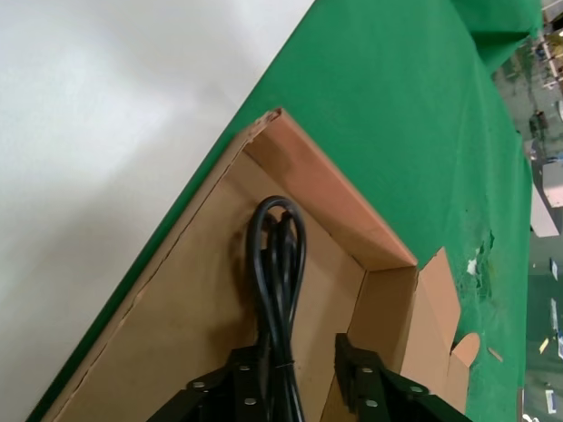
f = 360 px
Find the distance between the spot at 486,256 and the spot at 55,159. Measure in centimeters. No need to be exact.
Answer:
approximately 55 cm
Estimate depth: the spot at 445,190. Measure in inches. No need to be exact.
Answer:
approximately 19 in
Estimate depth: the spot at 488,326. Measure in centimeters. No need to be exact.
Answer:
approximately 48 cm
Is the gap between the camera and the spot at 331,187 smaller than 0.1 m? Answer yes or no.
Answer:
no
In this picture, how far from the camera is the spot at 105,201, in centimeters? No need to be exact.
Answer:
approximately 19 cm
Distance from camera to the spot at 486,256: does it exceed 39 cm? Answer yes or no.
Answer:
yes
